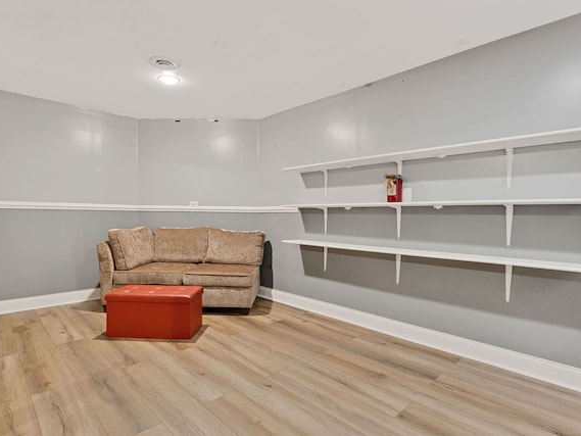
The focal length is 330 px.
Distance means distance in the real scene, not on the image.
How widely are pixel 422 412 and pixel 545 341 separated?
112 centimetres

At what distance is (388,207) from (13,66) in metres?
3.62

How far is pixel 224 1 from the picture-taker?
2.02 m

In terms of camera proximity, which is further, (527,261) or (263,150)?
(263,150)

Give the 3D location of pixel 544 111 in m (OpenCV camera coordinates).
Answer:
(1.74, -0.73, 2.29)

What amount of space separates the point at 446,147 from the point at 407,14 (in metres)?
0.96

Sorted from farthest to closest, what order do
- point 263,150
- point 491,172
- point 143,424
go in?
1. point 263,150
2. point 491,172
3. point 143,424

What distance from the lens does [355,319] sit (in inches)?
128

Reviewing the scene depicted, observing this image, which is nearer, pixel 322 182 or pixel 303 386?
pixel 303 386

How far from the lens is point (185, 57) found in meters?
2.73

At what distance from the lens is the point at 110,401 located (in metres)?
1.83

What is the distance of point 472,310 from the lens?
2.58 m

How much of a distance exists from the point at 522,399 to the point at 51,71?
175 inches

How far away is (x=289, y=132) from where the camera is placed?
403 cm

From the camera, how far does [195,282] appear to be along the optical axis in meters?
3.48

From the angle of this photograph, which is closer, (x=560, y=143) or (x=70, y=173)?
(x=560, y=143)

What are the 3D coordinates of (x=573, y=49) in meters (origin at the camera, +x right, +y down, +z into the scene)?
(1.85, -1.10, 2.20)

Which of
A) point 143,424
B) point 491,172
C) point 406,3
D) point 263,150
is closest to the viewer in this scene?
point 143,424

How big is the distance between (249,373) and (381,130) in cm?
240

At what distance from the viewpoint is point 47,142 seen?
144 inches

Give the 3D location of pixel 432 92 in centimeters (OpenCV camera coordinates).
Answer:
(120, -107, 281)

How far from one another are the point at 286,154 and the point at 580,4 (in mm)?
2761

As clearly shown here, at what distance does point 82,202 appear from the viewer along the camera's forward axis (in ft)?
12.9
